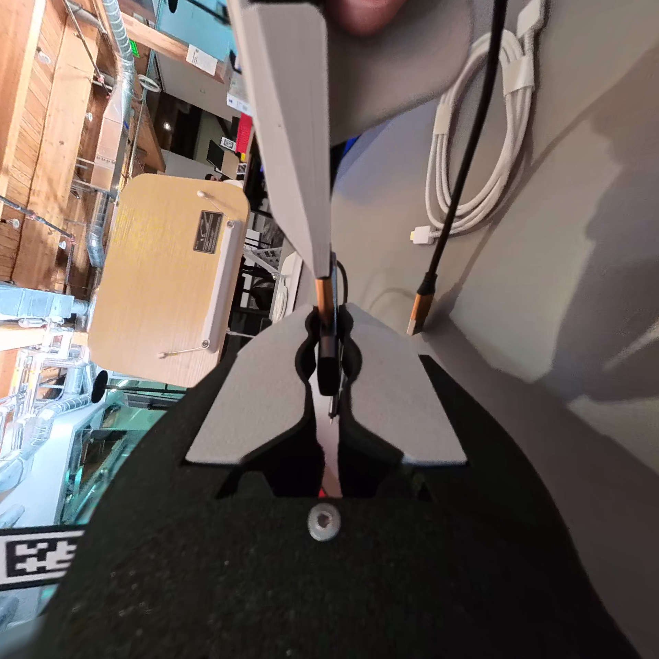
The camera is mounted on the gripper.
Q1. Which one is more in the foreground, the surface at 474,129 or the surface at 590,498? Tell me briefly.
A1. Closer: the surface at 590,498

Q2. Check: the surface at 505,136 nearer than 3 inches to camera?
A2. No.

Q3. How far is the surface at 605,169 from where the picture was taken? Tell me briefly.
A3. 4.3 inches from the camera.

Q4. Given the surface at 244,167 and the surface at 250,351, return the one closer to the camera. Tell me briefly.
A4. the surface at 250,351

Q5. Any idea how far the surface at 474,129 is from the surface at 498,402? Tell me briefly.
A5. Somewhere around 5.2 inches.

